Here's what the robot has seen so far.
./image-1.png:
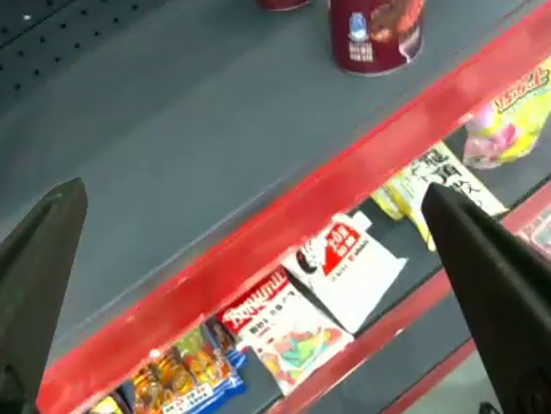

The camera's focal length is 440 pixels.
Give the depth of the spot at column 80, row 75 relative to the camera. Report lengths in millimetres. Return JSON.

{"result_mm": 427}

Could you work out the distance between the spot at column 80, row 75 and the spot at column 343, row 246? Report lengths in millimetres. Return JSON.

{"result_mm": 431}

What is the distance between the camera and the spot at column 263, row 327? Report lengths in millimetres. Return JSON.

{"result_mm": 631}

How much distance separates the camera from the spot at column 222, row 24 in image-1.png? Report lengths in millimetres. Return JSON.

{"result_mm": 414}

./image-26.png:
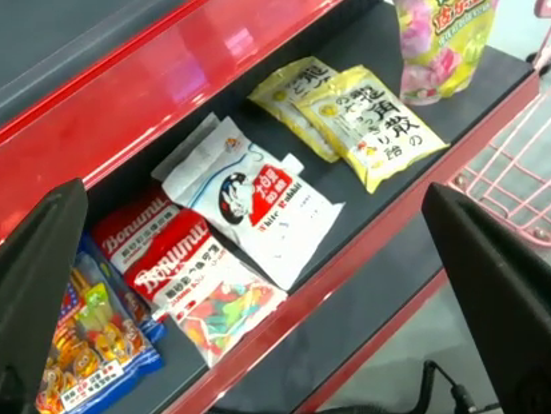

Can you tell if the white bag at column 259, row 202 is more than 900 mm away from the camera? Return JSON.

{"result": false}

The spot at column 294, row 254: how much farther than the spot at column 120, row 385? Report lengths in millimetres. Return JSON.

{"result_mm": 80}

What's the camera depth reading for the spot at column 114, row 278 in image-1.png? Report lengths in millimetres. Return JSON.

{"result_mm": 279}

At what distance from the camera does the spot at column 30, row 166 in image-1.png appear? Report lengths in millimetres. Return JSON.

{"result_mm": 366}

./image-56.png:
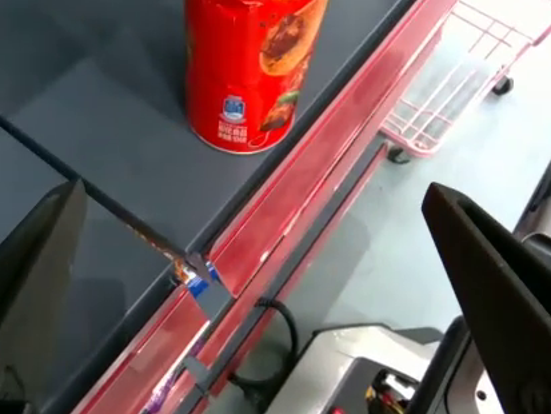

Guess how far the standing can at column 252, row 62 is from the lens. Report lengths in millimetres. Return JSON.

{"result_mm": 196}

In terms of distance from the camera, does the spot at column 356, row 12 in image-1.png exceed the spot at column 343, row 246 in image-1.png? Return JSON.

{"result": false}

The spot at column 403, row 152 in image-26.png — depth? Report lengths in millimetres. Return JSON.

{"result_mm": 612}

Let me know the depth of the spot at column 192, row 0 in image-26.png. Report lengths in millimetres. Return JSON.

{"result_mm": 186}

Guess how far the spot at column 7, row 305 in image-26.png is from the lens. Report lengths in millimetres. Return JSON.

{"result_mm": 78}

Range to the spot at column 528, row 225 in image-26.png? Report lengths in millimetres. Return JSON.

{"result_mm": 1083}

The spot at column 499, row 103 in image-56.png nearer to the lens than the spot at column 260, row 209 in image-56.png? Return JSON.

{"result": false}

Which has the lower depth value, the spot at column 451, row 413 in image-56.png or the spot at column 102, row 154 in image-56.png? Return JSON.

{"result": "spot at column 102, row 154 in image-56.png"}

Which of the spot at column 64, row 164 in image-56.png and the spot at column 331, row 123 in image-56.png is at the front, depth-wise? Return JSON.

{"result": "spot at column 64, row 164 in image-56.png"}

